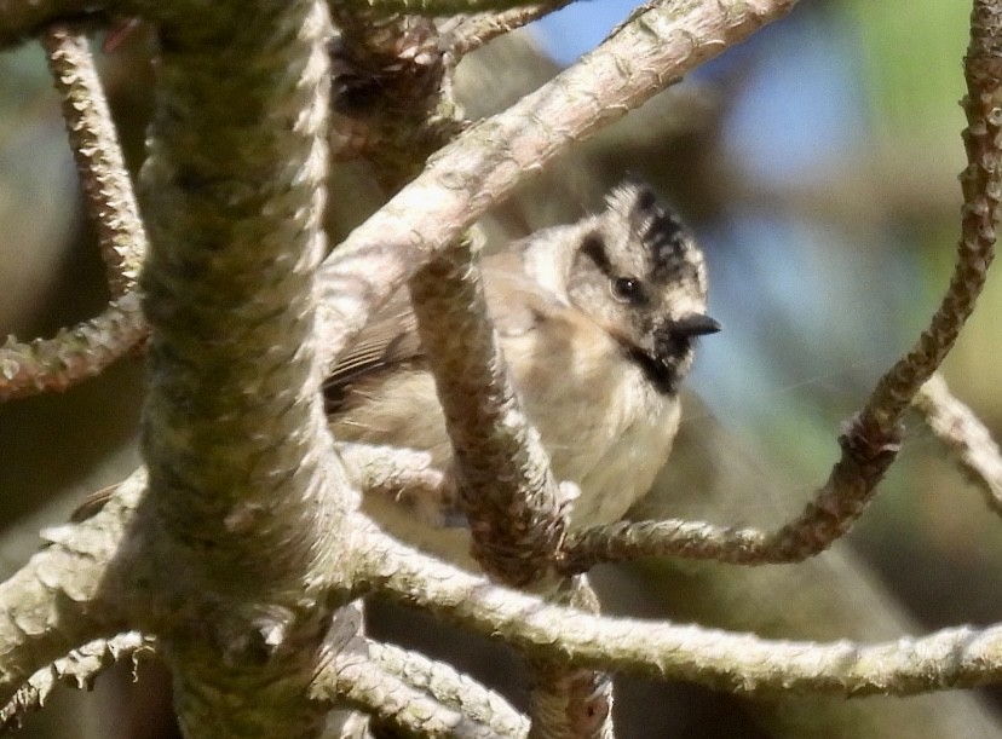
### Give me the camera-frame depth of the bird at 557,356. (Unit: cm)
About 31 cm.

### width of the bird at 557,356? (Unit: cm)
About 4 cm.

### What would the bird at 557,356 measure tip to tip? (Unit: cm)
About 10 cm.

